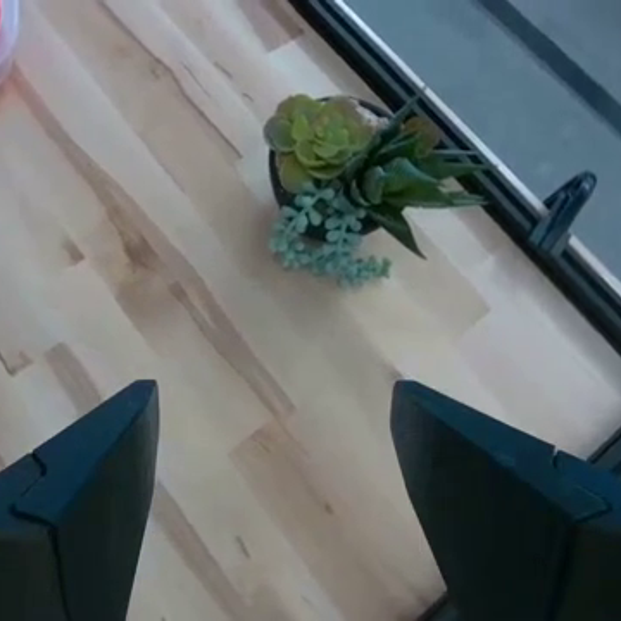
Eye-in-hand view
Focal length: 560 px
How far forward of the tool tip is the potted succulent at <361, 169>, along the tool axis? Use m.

0.26 m

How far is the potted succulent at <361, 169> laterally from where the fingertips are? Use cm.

7 cm to the right

